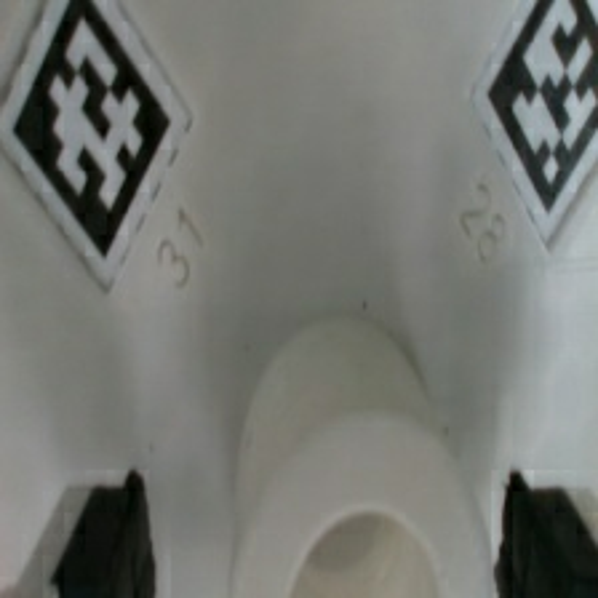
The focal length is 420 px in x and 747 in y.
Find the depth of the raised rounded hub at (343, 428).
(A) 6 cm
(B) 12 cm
A
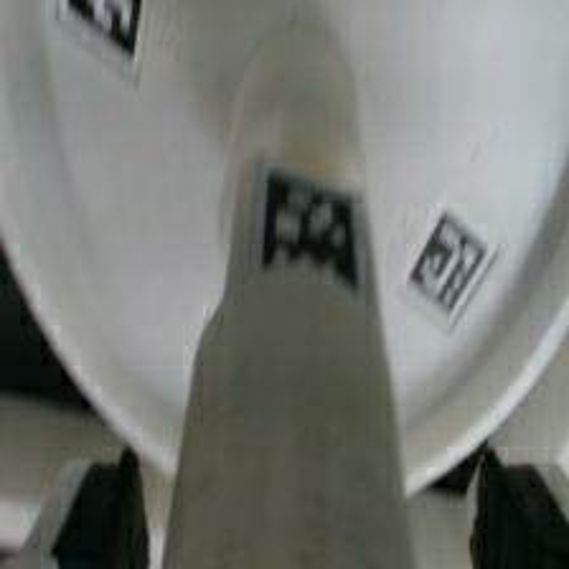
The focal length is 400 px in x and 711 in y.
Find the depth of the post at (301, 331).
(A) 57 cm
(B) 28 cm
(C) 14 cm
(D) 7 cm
D
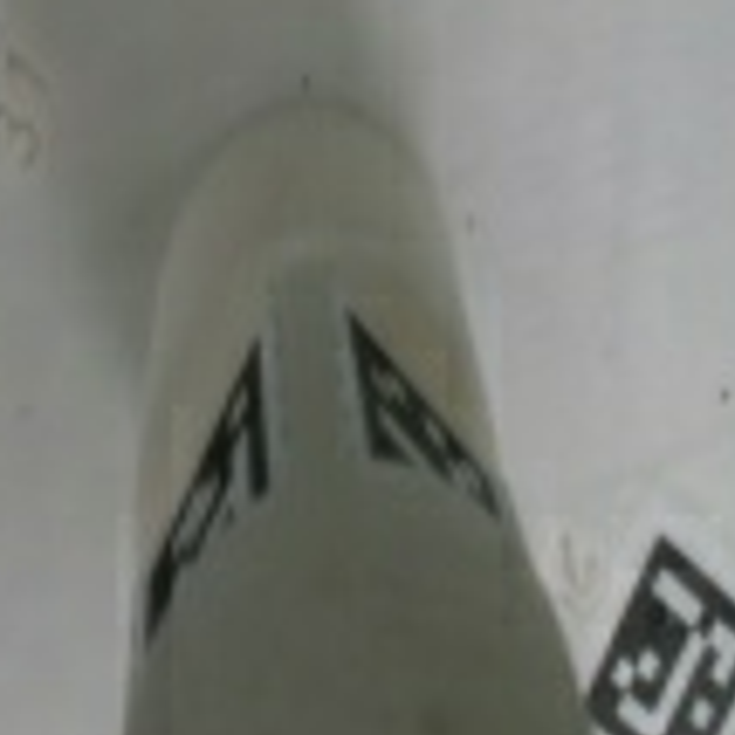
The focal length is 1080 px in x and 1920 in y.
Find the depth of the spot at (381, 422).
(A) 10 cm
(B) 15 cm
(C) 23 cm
A
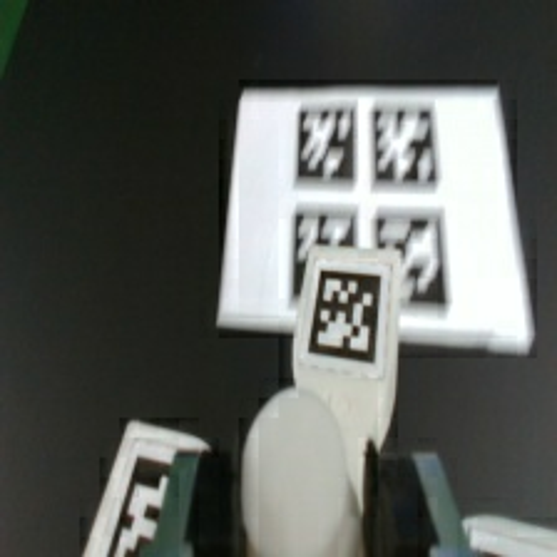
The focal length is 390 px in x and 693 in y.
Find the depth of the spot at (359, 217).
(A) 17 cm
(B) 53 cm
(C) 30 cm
C
